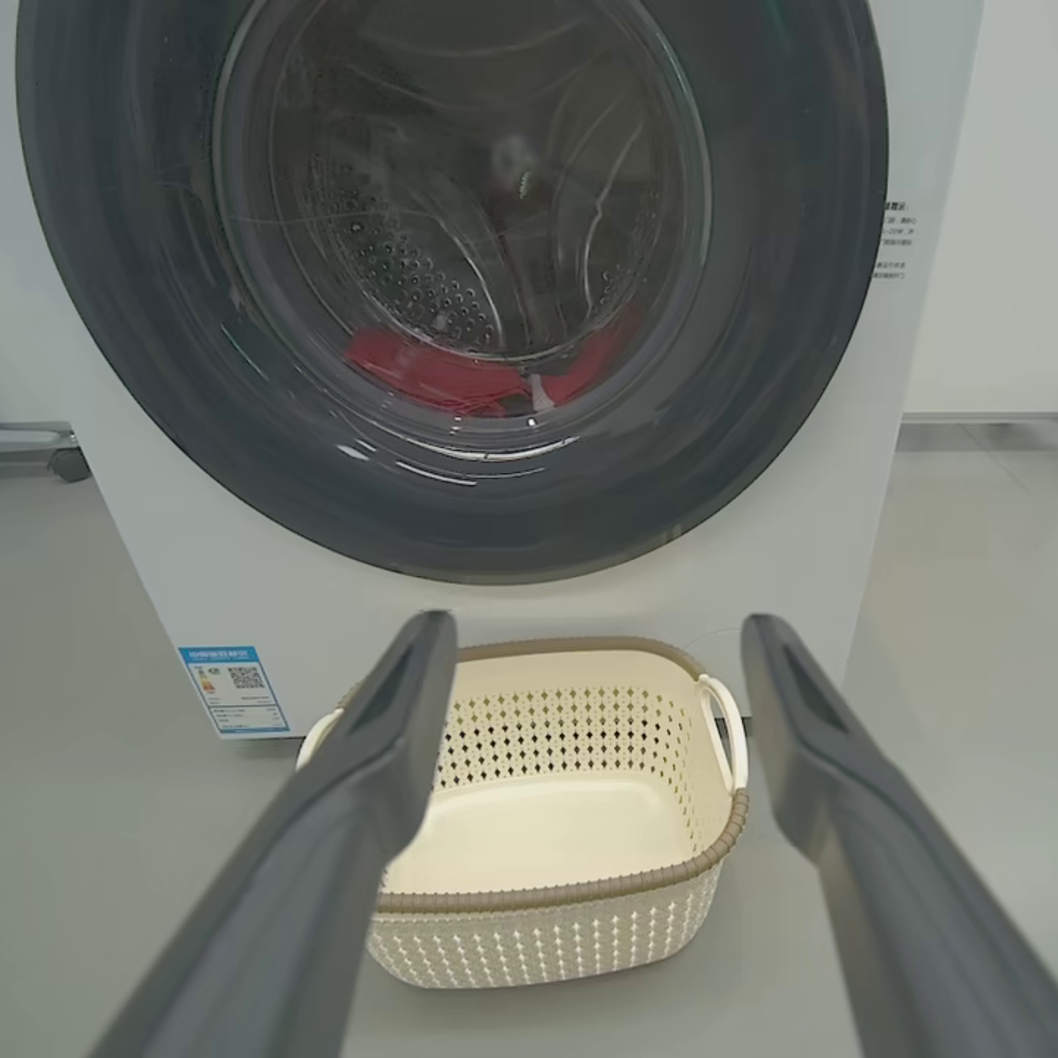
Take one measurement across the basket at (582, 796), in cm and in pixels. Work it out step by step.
True size ~ 25.9 cm
Edges: (517, 985), (637, 639)
Size in pixels = sqrt((637 - 517)**2 + (985 - 639)**2) = 366 px
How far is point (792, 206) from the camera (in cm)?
40.5
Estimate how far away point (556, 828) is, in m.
0.607
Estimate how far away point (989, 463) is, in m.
1.180
